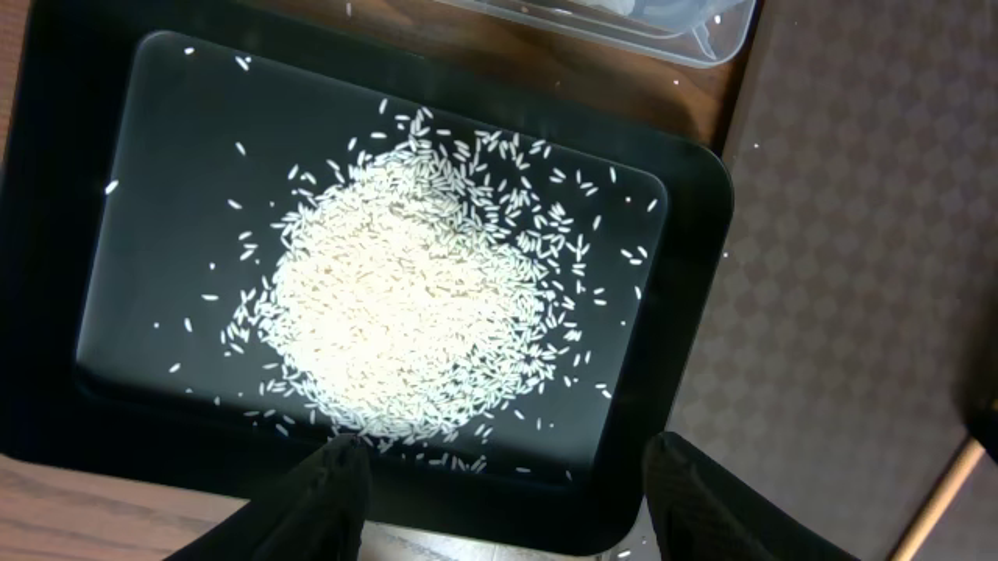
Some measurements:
How far should I advance the hand so its fingertips are level with the black tray seen at [78, 426] in cm? Tell me briefly.
Answer:
Close to 9.2 centimeters.
Do we move right or left to line up with the black tray seen at [78, 426]? Tell me briefly.
Answer:
Going by the photo, left.
